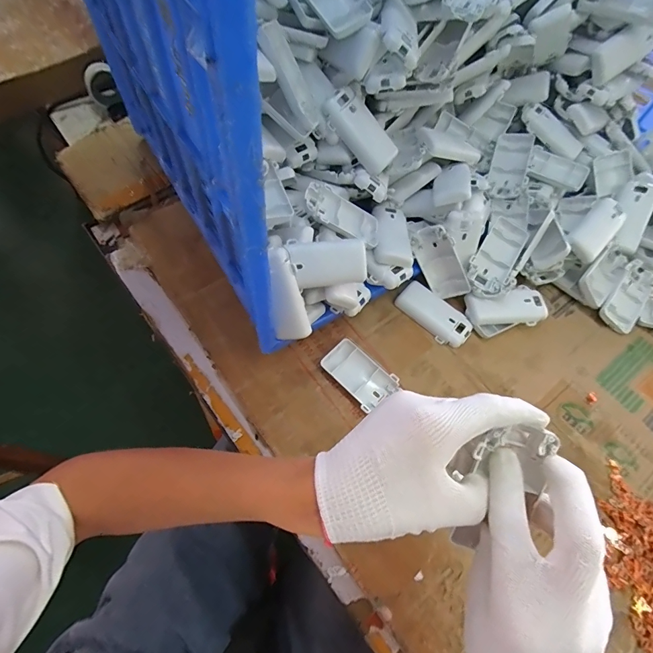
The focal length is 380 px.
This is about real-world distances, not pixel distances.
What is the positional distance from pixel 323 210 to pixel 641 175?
442mm

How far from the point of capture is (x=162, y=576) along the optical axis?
0.414 metres

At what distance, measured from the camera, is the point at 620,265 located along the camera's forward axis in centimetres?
50.4

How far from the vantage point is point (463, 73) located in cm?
48.9

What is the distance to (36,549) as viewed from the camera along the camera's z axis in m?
0.254

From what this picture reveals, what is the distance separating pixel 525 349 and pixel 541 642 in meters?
0.327

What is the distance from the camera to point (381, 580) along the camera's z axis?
35.0cm

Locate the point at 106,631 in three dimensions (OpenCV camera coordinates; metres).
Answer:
(-0.236, 0.328, 0.413)

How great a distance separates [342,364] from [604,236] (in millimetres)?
367

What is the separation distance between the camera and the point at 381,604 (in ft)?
1.123

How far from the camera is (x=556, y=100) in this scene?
52.8cm

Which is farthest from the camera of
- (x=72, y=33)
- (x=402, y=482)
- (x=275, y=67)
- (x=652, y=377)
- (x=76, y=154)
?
(x=72, y=33)

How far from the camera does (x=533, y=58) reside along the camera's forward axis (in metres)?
0.491

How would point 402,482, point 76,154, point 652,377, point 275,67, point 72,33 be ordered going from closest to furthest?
point 402,482 < point 275,67 < point 652,377 < point 76,154 < point 72,33

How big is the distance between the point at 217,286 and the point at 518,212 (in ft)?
1.333

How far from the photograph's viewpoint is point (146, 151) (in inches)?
22.35

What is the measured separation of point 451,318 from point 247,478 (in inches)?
12.09

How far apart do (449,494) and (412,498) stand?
0.024 metres

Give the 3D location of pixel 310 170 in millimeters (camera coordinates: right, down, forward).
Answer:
(-19, -188, 465)

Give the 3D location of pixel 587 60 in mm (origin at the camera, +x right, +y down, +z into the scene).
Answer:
(334, -341, 492)

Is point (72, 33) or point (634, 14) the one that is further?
point (72, 33)

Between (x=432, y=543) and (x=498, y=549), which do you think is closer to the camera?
(x=498, y=549)

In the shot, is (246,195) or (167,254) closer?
(246,195)
